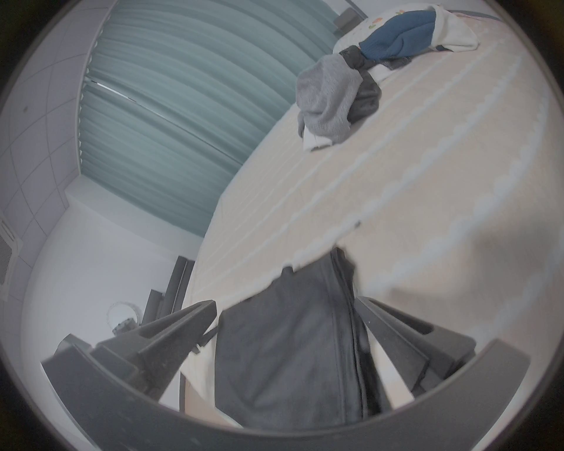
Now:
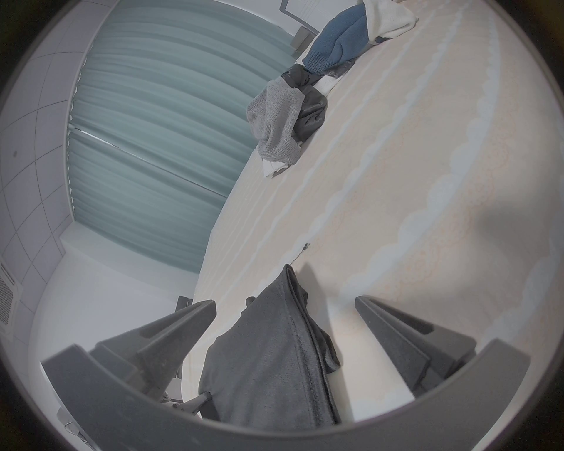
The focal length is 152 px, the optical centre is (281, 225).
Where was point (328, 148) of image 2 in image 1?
[384, 138]
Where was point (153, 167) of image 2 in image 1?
[170, 124]
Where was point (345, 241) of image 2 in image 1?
[401, 226]
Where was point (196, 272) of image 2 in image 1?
[200, 235]
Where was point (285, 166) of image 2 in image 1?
[330, 143]
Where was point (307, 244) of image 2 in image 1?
[360, 223]
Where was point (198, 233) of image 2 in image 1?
[207, 196]
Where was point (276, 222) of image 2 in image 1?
[318, 196]
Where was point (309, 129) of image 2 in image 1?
[362, 113]
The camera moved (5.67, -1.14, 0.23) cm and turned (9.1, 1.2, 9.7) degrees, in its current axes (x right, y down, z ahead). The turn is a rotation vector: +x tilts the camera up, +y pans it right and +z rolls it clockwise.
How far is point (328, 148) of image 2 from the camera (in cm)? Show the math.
In image 1: (384, 138)
Lens distortion: too large to triangulate
Depth ~ 19.0 cm
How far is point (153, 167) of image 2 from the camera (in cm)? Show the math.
In image 1: (170, 124)
Lens distortion: too large to triangulate
Depth ~ 122.5 cm
